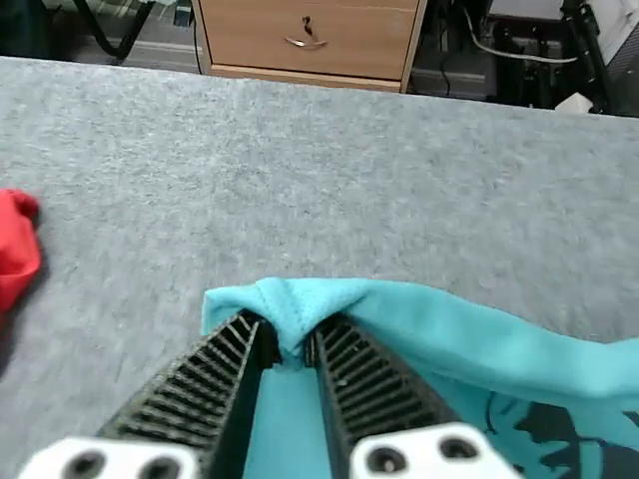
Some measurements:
nearest to cam (the red cloth @ x=15, y=250|pixel x=487, y=89): red cloth @ x=15, y=250
d(the red cloth @ x=15, y=250, pixel x=219, y=170) (millimeters): 153
pixel x=321, y=245 depth (from camera) (millimeters): 313
pixel x=310, y=155 depth value (millimeters): 360
distance pixel x=139, y=50 to pixel x=215, y=84 (millimeters): 1330
pixel x=219, y=170 compared to pixel x=139, y=50, nearer: pixel x=219, y=170
estimated depth of pixel x=215, y=84 (millimeters): 414
distance camera to pixel x=525, y=224 (millimeters): 312
